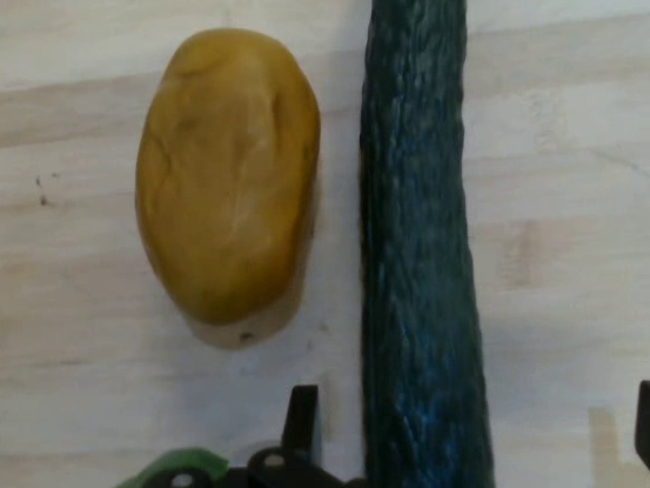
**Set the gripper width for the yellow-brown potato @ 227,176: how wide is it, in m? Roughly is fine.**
About 0.05 m, judging by the image.

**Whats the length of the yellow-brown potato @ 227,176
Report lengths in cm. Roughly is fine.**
around 9 cm

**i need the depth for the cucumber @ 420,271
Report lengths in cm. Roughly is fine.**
Maybe 21 cm.

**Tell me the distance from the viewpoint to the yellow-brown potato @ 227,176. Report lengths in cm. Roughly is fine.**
That's 20 cm.

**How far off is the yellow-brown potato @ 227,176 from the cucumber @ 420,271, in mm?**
I get 62 mm.

